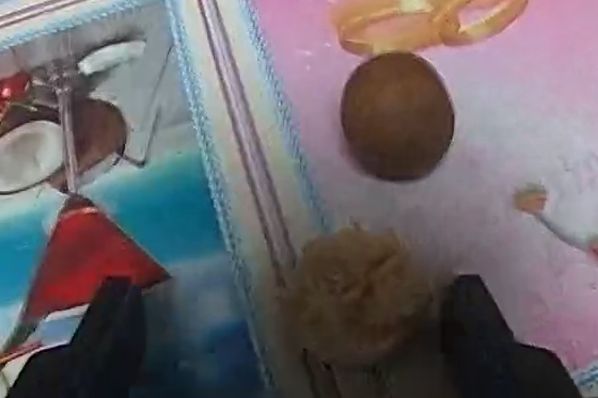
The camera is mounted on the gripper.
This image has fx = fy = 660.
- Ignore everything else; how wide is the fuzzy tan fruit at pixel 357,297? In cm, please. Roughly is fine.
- It measures about 3 centimetres.
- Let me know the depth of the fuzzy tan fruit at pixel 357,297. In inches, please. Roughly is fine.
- It's 4 inches away.
